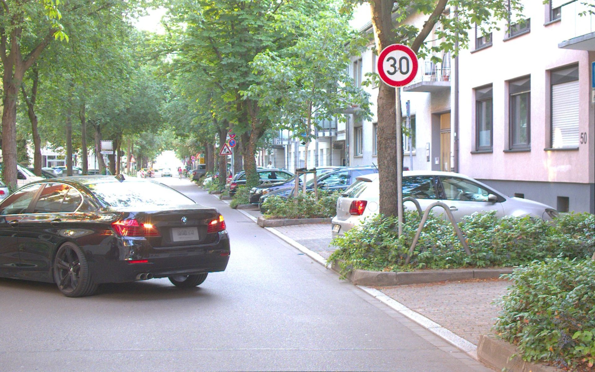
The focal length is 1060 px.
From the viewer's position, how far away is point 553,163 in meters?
25.8

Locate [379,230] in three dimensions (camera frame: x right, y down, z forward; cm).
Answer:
(120, 69, 1507)

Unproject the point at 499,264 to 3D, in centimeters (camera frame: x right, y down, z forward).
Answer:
(278, 111, 1448)

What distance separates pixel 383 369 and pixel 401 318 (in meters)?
3.00

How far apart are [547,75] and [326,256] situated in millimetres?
10296

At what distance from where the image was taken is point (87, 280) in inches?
487

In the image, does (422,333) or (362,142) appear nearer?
(422,333)

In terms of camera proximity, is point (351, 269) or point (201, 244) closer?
point (201, 244)

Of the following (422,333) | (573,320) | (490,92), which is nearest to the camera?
(573,320)

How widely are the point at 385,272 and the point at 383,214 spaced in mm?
3194

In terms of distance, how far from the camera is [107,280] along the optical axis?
12.1m

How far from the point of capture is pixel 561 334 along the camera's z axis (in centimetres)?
731

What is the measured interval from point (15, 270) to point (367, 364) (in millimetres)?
6920

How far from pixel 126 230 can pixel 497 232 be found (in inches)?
247

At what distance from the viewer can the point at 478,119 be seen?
106 ft

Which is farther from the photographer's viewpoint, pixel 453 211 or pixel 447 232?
pixel 453 211

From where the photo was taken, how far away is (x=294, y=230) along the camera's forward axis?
2600 centimetres

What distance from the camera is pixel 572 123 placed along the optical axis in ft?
82.4

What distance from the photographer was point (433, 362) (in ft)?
27.9

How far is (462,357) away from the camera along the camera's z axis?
890cm

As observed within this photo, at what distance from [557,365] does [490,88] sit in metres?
24.9

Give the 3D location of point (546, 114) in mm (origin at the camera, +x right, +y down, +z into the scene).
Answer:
(6202, -1671, 26264)

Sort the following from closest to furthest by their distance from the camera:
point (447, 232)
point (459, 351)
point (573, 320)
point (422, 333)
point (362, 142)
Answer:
point (573, 320) < point (459, 351) < point (422, 333) < point (447, 232) < point (362, 142)
